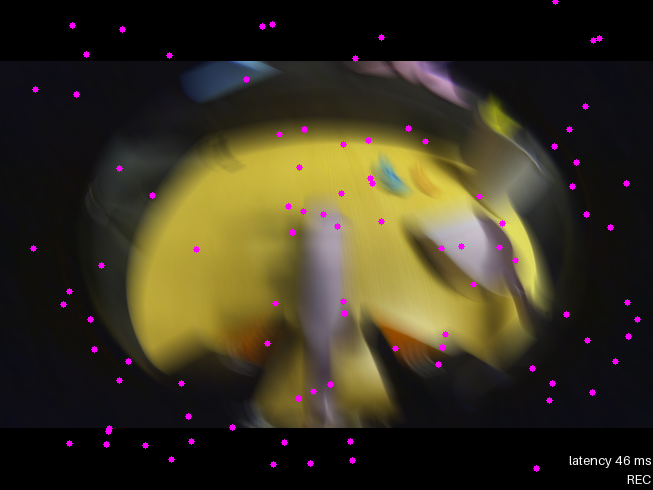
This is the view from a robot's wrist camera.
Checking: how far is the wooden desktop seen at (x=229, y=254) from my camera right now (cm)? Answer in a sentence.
That's 18.8 centimeters.

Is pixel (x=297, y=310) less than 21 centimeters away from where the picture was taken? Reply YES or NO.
YES

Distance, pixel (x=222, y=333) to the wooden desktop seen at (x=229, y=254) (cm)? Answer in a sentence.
I'd say 11.5 centimeters.

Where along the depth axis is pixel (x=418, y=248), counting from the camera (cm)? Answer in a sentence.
The depth is 20.0 centimeters.

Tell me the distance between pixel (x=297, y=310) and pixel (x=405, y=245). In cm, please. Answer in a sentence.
They're about 16.4 centimeters apart.

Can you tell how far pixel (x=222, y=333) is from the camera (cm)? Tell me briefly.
13.6 centimeters from the camera.

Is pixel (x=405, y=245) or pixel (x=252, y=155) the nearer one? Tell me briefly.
Pixel (x=405, y=245), I think.

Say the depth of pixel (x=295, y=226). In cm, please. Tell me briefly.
Roughly 21.2 centimeters from the viewpoint.

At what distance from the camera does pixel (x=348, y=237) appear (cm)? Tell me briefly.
Roughly 20.7 centimeters.

